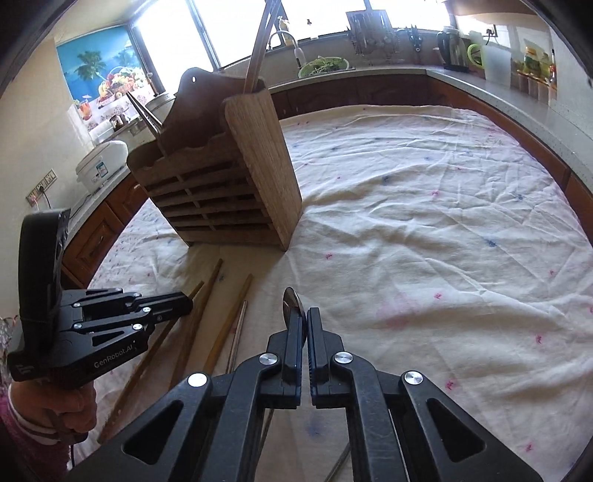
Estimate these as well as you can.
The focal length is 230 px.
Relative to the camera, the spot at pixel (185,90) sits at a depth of six inches.
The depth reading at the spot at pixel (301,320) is four inches.
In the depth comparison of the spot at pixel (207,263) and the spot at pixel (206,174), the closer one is the spot at pixel (206,174).
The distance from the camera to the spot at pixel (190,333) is seven inches.
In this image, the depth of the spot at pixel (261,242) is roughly eight inches.
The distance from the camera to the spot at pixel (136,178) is seven inches.
